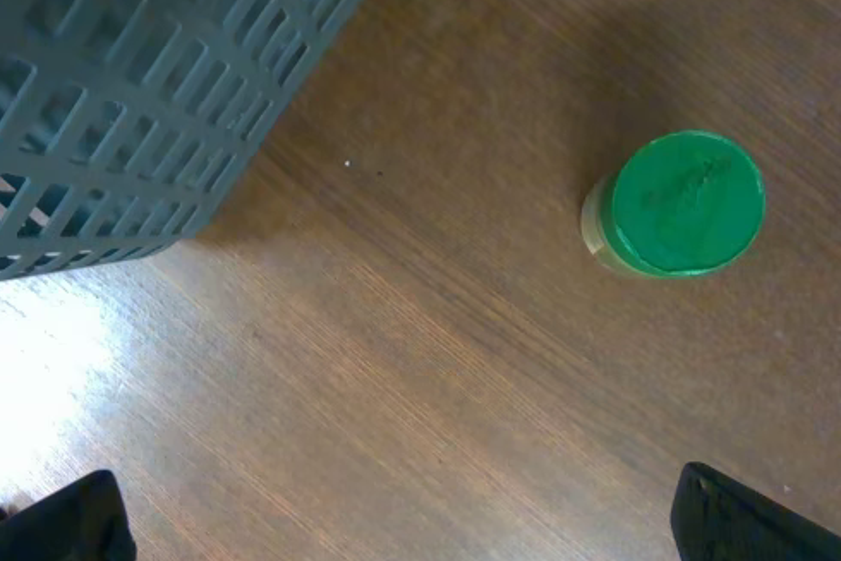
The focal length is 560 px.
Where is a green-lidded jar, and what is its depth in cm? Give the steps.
Location: (670, 213)
Edges: (673, 134), (673, 277)
Size in pixels = 277 - 134 = 143 px
True size ~ 6.4 cm
Distance from the camera = focal length * true size / size in pixels = 560 * 6.4 / 143 = 25.1 cm
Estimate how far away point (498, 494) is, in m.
0.35
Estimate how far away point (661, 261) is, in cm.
25.5
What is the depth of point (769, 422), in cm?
32.9
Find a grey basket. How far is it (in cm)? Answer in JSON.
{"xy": [64, 119], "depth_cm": 18.3}
